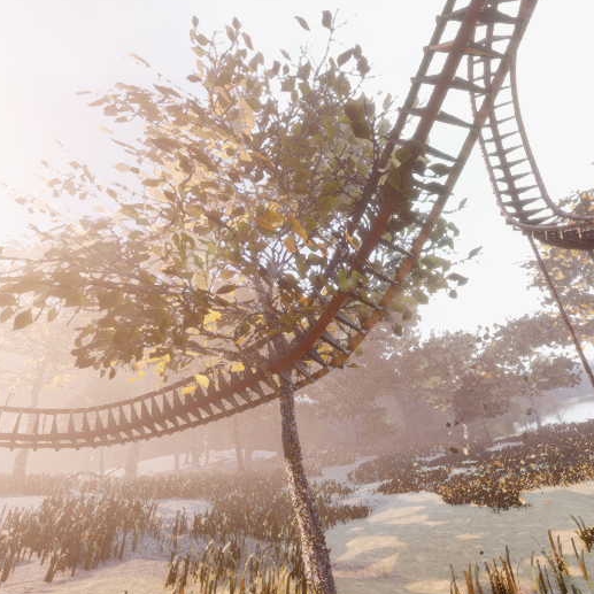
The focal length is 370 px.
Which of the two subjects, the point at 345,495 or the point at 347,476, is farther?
the point at 347,476

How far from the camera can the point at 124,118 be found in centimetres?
1213

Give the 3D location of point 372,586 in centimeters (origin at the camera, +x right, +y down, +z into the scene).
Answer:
(259, 966, 1279)

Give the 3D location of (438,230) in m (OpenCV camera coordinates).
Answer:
(4.52, -2.15, 11.34)

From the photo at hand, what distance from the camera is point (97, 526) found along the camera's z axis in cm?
1569

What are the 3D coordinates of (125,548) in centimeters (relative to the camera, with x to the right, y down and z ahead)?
(-715, 1054, 1664)

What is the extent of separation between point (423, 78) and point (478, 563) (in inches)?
645

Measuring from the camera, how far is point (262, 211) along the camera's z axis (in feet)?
29.9

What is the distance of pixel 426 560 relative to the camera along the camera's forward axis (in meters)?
14.6

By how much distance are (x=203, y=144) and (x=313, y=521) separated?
59.1 feet

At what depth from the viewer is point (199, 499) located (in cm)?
3221

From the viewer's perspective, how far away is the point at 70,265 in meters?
9.39

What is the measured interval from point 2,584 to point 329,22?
2034 cm

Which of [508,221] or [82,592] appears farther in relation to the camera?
[508,221]

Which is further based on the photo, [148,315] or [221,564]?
[221,564]

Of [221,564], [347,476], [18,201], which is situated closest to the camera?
[18,201]

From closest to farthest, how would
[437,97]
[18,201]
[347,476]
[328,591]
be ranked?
1. [437,97]
2. [328,591]
3. [18,201]
4. [347,476]

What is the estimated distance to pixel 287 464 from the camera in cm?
1279

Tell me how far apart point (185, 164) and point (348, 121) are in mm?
4793

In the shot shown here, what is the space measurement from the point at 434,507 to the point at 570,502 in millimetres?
7032

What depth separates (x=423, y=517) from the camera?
2039 centimetres

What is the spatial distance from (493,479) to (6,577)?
27709 mm

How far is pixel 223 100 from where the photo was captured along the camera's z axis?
11941mm
